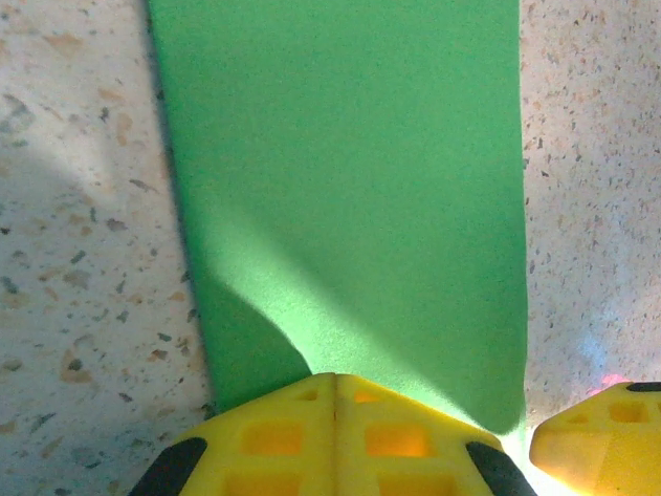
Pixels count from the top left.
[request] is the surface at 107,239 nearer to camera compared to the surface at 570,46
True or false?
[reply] true
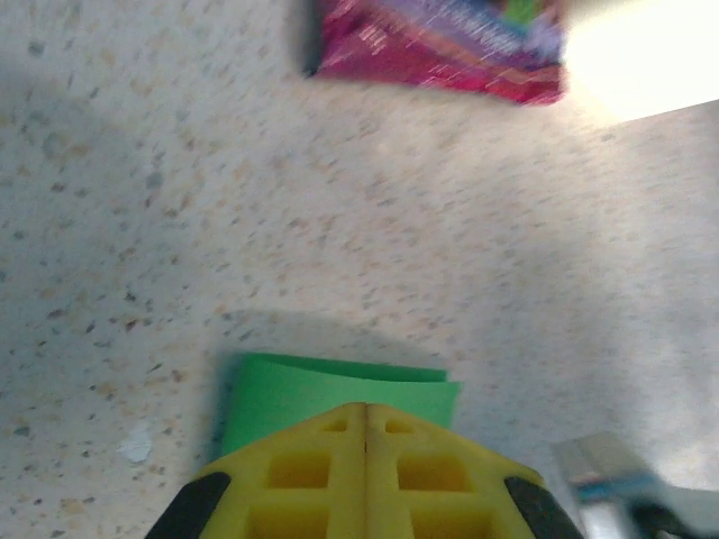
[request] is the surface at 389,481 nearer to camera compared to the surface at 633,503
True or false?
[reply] true
